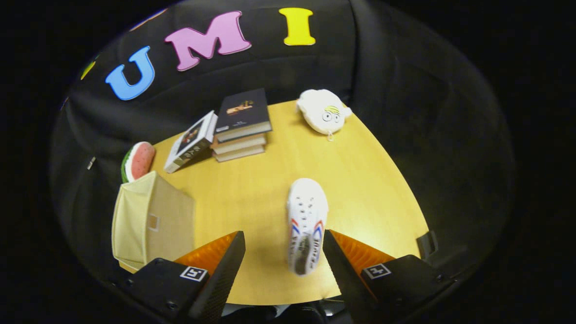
depth reading for the surface at 381,197 (meters):
0.332
estimated depth of the surface at 160,213 (meters):
0.244
distance camera to the surface at 297,246 (meters):
0.249
the surface at 328,86 camera depth (meters):
0.830
front-most of the surface at 412,182, the surface at 189,70:
surface at 189,70
viewer distance to the surface at 204,152 (meters):
0.560
real distance the surface at 189,70 to the surface at 328,86 (meters):
0.754
